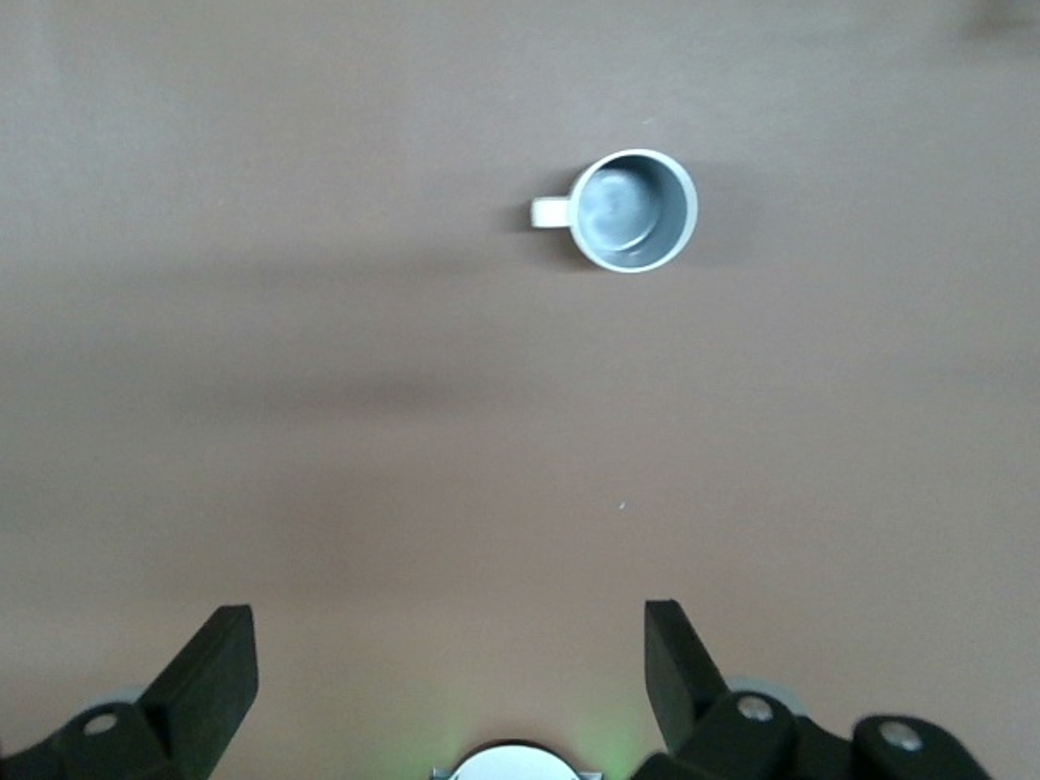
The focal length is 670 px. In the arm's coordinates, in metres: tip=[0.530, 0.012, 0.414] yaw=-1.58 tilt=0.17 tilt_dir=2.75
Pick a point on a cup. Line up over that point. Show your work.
Cup: pixel (631, 206)
Spot straight below the gripper: (510, 307)
Error right in the image ≈ 0.098 m
Error up in the image ≈ 0.083 m
Image right, in the arm's axes = (cos(yaw), sin(yaw)) = (cos(-1.58), sin(-1.58)) = (-0.009, -1.000)
Image up, in the arm's axes = (-sin(yaw), cos(yaw)) = (1.000, -0.009)
Move = error right · image right + error up · image up = 0.098 · (-0.009, -1.000) + 0.083 · (1.000, -0.009) = (0.082, -0.099) m
New position = tip + move = (0.530, 0.012) + (0.082, -0.099) = (0.612, -0.087) m
Distance to move = √(0.082² + (-0.099)²) = 0.129 m
Lined up already (within 0.02 m)? 0.129 ≥ 0.02, so no
